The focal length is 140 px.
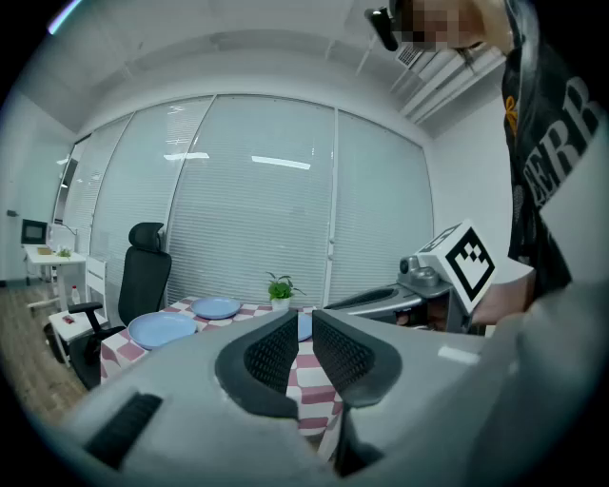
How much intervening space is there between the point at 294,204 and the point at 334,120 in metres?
0.898

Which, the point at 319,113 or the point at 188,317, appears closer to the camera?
the point at 188,317

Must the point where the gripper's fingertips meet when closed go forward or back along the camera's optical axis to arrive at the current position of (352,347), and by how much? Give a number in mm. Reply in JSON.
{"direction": "back", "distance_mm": 47}

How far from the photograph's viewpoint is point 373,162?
1063mm

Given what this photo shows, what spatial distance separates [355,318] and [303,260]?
0.824m

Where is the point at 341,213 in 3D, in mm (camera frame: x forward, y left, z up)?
(968, -248, 193)

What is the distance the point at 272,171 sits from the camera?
90.6cm

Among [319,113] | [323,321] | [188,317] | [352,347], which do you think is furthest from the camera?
[319,113]

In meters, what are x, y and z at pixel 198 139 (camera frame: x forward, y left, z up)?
(0.813, 0.822, 0.787)

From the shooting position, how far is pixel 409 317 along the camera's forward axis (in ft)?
0.365

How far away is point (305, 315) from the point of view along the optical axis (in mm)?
702

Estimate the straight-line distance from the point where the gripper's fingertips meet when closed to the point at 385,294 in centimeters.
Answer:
10.7

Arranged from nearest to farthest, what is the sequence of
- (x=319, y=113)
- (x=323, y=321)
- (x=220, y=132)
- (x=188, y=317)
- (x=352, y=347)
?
(x=352, y=347) < (x=323, y=321) < (x=188, y=317) < (x=220, y=132) < (x=319, y=113)

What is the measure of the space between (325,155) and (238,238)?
0.863 m

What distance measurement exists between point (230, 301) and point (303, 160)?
3.397 ft

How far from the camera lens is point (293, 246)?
904 millimetres

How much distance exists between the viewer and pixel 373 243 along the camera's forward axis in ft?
3.288

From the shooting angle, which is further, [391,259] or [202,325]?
[391,259]

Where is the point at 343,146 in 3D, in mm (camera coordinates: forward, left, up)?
(1018, -305, 773)

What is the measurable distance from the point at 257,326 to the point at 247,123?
1338 mm

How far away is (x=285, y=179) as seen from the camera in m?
0.920

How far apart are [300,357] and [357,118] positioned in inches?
70.01

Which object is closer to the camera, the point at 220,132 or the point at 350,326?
the point at 350,326

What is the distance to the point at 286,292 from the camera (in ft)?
2.378

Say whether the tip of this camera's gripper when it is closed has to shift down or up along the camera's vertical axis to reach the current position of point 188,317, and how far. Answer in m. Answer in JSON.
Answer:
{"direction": "down", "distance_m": 0.252}

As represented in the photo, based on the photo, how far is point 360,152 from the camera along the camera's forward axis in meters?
1.045

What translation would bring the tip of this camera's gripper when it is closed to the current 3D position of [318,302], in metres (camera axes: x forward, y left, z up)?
(0.797, -0.079, -0.357)
